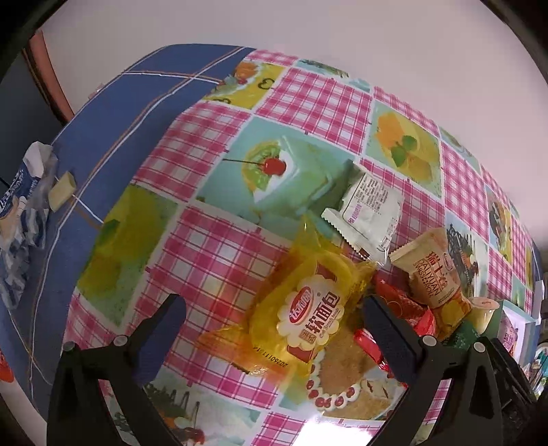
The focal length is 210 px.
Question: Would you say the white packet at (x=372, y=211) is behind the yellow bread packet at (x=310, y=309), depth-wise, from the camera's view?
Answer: yes

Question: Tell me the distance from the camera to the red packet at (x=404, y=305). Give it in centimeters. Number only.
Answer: 11.2

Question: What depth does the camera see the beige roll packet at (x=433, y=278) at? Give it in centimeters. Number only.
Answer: 12.5

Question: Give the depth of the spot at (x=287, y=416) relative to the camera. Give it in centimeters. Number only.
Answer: 11.3

